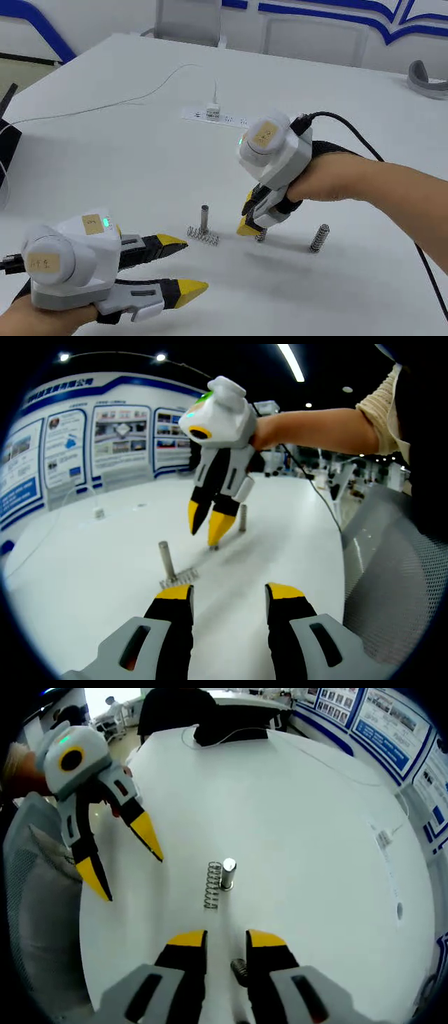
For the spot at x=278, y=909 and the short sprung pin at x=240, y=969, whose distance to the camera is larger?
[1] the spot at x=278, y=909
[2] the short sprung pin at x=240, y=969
1
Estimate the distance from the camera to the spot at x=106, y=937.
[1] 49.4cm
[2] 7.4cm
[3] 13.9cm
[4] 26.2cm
3
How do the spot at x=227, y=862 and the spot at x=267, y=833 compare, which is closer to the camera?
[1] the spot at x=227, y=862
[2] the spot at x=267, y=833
1
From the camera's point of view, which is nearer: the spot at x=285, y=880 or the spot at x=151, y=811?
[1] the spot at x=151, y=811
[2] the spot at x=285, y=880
2
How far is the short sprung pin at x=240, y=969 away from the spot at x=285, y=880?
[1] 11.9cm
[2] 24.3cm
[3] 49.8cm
1
